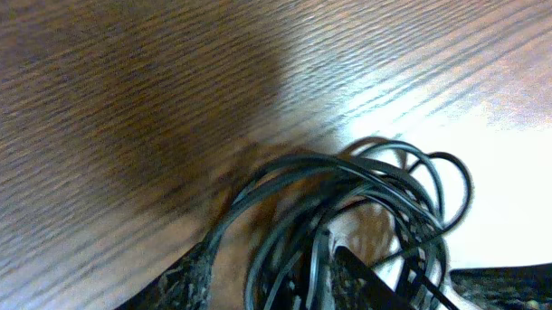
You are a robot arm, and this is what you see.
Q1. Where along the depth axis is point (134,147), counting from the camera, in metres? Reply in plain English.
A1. The range from the camera to point (134,147) is 0.090 metres.

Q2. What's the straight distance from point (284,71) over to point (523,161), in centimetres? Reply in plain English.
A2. The distance separating point (284,71) and point (523,161) is roughly 21.1 centimetres.

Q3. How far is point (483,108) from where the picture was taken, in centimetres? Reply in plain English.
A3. The distance between the lens and point (483,108) is 17.3 centimetres.

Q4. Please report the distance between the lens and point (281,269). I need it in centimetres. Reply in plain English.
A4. The camera sees point (281,269) at a depth of 12.0 centimetres.

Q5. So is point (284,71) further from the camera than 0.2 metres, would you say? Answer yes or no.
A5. No.

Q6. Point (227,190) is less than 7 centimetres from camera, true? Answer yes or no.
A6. No.

